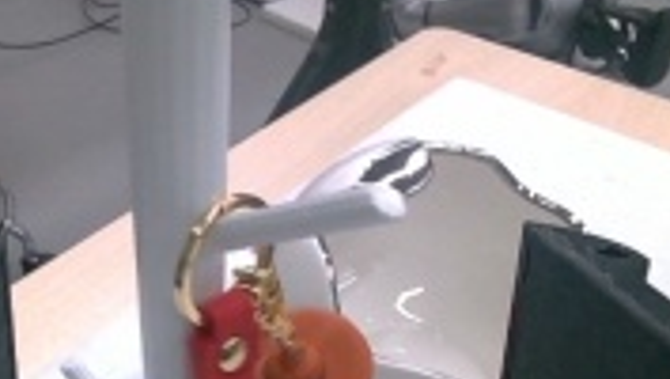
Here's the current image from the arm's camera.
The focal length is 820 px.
Find the distance between the orange charm seen at (312, 377) and the camera. Tell me briefly. I'd say 19.9 cm.
I'm wondering how far pixel (641, 70) is from pixel (357, 130). Tell me briefly. approx 148.5 cm
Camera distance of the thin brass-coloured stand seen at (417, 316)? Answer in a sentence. This image doesn't seem to have a thin brass-coloured stand in it.
Would you say pixel (433, 308) sits under 80 cm away from the camera? yes
